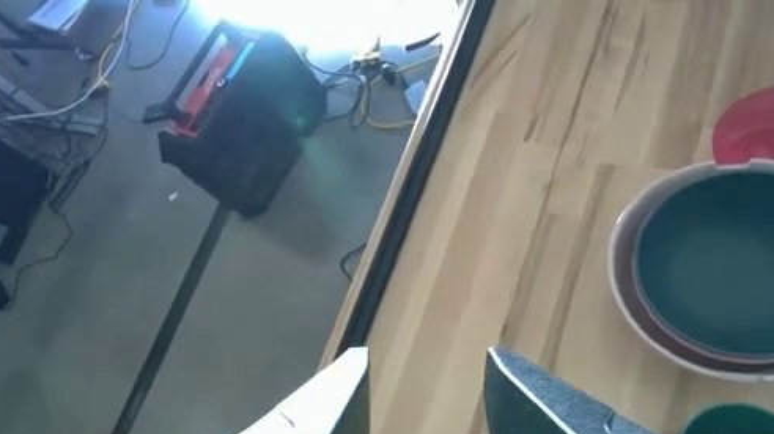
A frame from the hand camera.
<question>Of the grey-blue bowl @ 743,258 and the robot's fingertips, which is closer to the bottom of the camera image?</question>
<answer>The robot's fingertips.</answer>
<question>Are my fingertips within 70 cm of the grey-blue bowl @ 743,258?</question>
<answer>Yes.</answer>
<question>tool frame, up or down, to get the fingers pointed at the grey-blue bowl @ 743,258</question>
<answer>Down.</answer>
